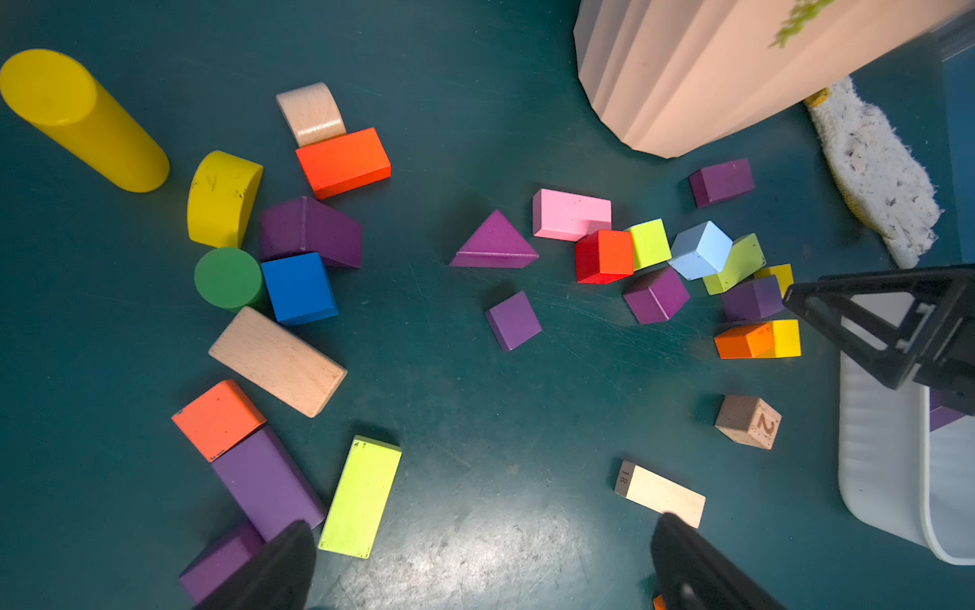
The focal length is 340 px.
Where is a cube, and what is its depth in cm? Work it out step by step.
Location: (702, 244)
Edges: (680, 233), (720, 270)
Span in the image = √((720 - 680)² + (270 - 233)²) = 54 px
Real span ≈ 4.1 cm
Distance from the camera = focal length · real span / span in the image = 340 · 4.1 / 54 = 25.8 cm
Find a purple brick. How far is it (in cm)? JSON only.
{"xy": [259, 473], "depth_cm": 18.5}
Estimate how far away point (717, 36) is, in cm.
18.1
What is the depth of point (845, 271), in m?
0.36
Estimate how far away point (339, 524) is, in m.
0.20
